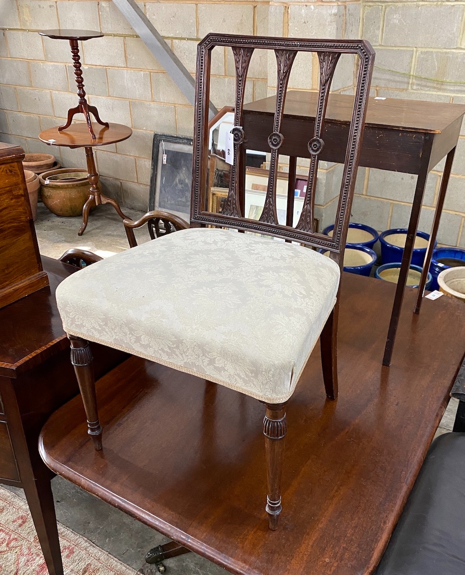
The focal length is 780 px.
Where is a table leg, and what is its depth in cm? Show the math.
Position in the image: (407, 254)
Edges: (386, 365), (429, 142)
Size in pixels = sqrt((429 - 386)**2 + (365 - 142)**2) = 227 px
Real size ~ 57.5 cm
Depth = focal length * real size / size in pixels = 780 * 57.5 / 227 = 197.6 cm
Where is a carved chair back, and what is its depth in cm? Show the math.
Position in the image: (275, 137)
Edges: (268, 233), (289, 38)
Size in pixels = sqrt((289 - 268)**2 + (233 - 38)**2) = 196 px
Real size ~ 47.2 cm
Depth = focal length * real size / size in pixels = 780 * 47.2 / 196 = 187.8 cm
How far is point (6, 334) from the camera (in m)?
1.911
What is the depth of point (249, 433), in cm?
187.0
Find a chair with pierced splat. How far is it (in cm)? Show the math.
Position in the image: (232, 268)
Edges: (101, 447), (325, 40)
Size in pixels = sqrt((325 - 101)**2 + (447 - 40)**2) = 465 px
Real size ~ 99.2 cm
Depth = focal length * real size / size in pixels = 780 * 99.2 / 465 = 166.4 cm
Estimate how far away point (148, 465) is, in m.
1.772
